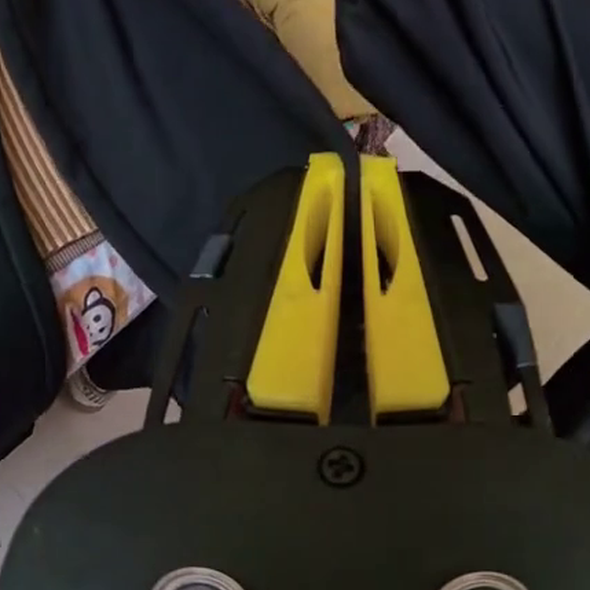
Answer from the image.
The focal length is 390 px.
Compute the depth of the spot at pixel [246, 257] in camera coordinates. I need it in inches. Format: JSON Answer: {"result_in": 3.5}
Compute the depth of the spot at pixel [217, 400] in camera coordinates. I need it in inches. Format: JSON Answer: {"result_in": 2.8}
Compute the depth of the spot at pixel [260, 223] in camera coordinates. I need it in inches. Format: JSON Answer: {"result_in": 3.8}
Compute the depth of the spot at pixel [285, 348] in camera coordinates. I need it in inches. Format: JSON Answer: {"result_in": 3.0}
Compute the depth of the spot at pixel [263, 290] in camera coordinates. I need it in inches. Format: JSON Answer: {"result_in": 3.3}
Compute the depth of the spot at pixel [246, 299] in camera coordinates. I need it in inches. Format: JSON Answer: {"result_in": 3.3}
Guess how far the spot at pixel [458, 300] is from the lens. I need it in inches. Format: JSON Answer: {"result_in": 3.1}
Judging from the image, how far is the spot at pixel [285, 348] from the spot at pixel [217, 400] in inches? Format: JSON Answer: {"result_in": 0.6}
